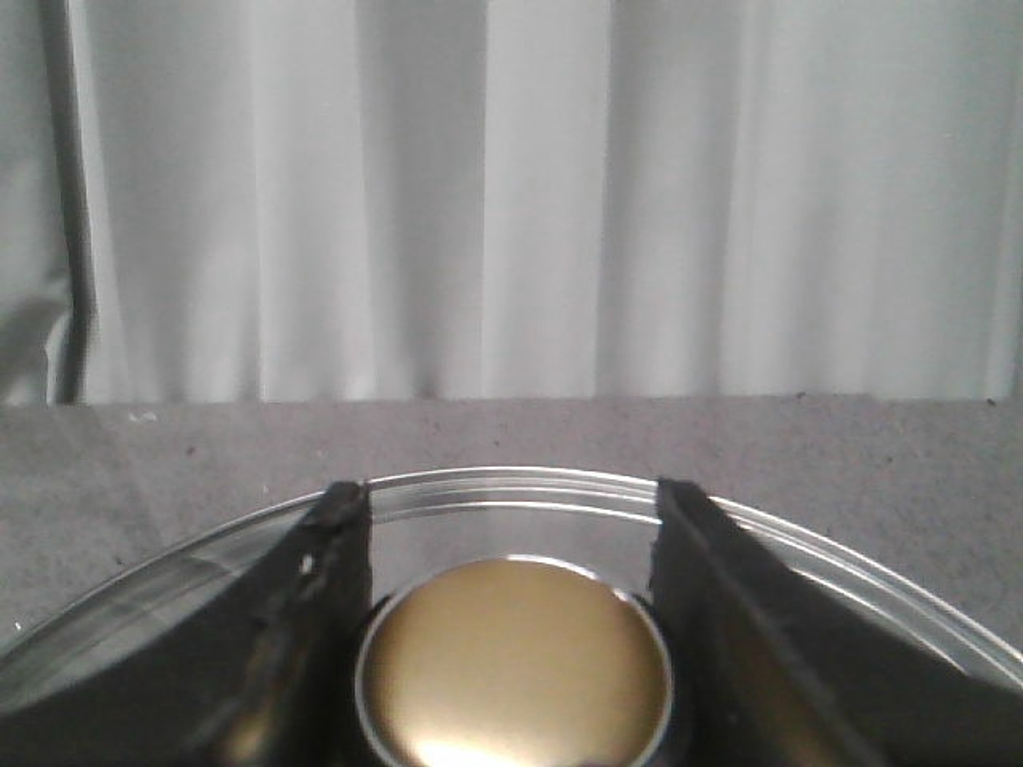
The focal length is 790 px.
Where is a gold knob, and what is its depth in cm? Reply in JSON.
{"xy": [512, 663], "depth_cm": 8.8}
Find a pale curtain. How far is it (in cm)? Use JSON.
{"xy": [528, 194], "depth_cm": 56.5}
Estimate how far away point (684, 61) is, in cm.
53.9
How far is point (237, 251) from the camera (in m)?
0.633
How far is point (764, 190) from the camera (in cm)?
55.4
